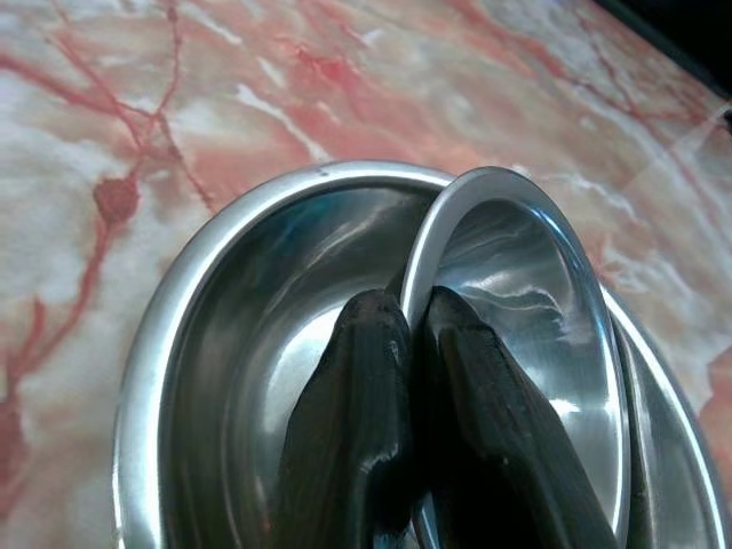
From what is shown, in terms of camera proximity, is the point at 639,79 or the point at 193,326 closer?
the point at 193,326

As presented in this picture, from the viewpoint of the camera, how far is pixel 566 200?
11.87 inches

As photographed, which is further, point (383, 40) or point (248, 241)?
point (383, 40)

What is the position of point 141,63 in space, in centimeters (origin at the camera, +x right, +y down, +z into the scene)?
(-9.8, -9.1, 20.1)

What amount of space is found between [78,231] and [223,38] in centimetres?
14.1

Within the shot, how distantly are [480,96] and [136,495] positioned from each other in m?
0.318

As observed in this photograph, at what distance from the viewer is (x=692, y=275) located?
1.060ft

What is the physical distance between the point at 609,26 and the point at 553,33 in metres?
0.220

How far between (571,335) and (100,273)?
15.5 centimetres

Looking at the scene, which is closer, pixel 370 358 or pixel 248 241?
pixel 370 358

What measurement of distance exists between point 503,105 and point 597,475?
0.269 metres

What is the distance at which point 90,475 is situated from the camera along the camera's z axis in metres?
0.111

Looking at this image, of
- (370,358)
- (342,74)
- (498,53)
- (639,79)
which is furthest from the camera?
(639,79)

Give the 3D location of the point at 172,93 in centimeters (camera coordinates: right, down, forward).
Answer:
(-8.4, -7.7, 20.0)

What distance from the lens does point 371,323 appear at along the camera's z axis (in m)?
0.075

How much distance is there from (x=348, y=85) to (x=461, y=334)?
0.224 metres

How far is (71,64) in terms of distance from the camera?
0.184m

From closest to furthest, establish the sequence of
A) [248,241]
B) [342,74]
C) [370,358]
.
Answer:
1. [370,358]
2. [248,241]
3. [342,74]

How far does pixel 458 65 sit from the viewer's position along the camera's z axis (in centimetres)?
34.6

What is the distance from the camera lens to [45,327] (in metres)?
0.126

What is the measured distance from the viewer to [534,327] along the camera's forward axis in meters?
0.163

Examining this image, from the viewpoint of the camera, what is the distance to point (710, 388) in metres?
0.253

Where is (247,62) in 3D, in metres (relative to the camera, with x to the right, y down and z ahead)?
(-0.061, -0.107, 0.235)
